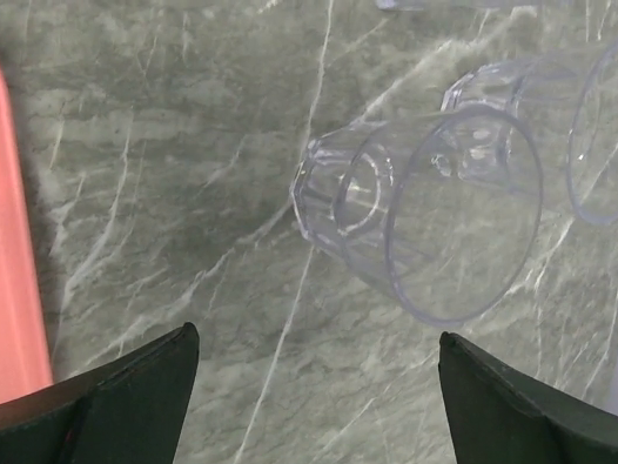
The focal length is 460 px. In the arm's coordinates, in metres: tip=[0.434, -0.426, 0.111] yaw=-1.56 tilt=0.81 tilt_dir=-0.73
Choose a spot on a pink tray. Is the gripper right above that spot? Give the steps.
Pink tray: at (4, 345)
Where the gripper would land: (215, 273)
Error right in the image ≈ -0.087 m
Error up in the image ≈ -0.015 m
Image right, in the arm's axes = (cos(yaw), sin(yaw)) = (cos(-1.56), sin(-1.56)) = (0.011, -1.000)
Image up, in the arm's axes = (-sin(yaw), cos(yaw)) = (1.000, 0.011)
Move = error right · image right + error up · image up = -0.087 · (0.011, -1.000) + (-0.015) · (1.000, 0.011) = (-0.016, 0.087) m
Goal = tip + move = (0.434, -0.426) + (-0.016, 0.087) = (0.418, -0.339) m
Distance to move = √((-0.016)² + 0.087²) = 0.088 m
Lined up (within 0.02 m)? 0.088 ≥ 0.02, so no
